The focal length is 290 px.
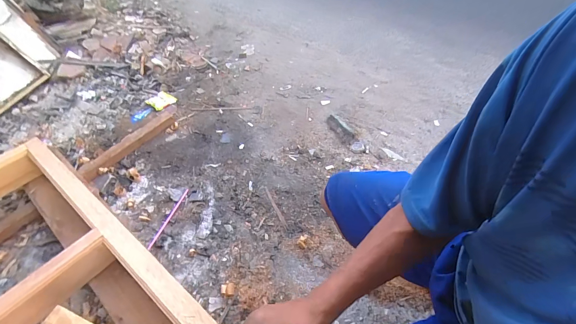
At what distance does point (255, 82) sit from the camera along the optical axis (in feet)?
4.693

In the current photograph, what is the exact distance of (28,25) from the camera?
134.6 centimetres

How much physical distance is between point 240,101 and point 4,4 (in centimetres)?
111.8

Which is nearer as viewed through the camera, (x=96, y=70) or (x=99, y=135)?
(x=99, y=135)

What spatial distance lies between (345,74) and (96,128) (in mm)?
1135

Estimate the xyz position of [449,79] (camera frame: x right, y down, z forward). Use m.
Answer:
(0.740, -0.378, 1.325)

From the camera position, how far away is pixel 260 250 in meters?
0.842

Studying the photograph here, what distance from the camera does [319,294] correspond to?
38.0 centimetres

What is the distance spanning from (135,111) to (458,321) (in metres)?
1.343

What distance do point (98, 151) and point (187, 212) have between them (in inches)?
19.24

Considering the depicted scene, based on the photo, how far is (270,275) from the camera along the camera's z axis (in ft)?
2.606

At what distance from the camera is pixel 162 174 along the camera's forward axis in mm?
1076

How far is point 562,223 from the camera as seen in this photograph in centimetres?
21.9

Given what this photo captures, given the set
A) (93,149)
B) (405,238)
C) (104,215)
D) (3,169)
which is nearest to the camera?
(405,238)

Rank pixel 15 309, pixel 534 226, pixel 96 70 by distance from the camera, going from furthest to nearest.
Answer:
pixel 96 70
pixel 15 309
pixel 534 226

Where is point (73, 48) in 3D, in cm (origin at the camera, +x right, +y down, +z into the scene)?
(-110.4, -58.3, 148.9)

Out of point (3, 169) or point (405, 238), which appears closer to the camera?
point (405, 238)

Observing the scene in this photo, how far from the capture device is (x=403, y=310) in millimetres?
699

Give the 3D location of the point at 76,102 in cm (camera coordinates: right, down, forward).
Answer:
(-94.3, -26.4, 129.1)

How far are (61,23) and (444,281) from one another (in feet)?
6.618

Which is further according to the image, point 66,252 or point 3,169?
point 3,169

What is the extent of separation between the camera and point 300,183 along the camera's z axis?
3.237 ft

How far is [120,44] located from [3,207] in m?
0.990
